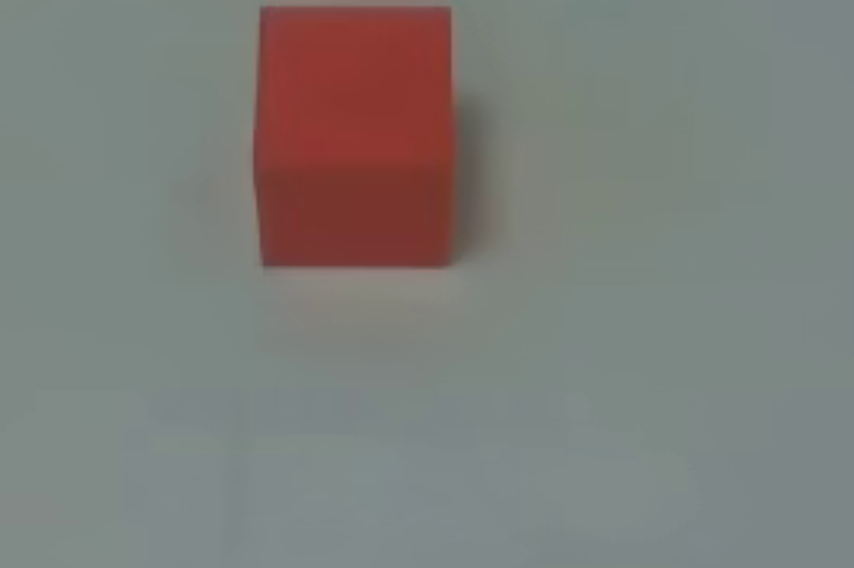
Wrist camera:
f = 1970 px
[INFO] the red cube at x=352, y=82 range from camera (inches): 15.7
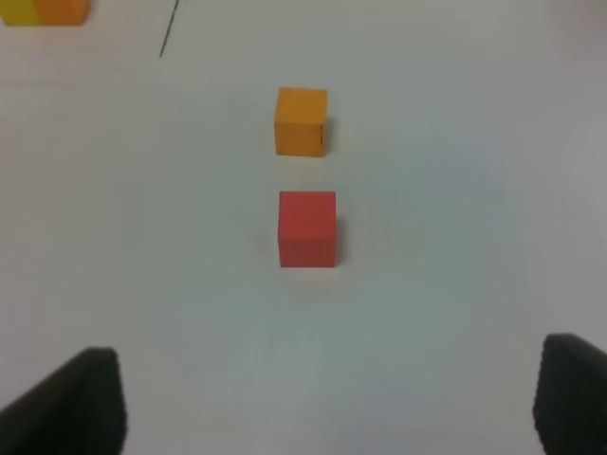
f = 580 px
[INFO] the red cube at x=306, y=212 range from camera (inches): 15.7
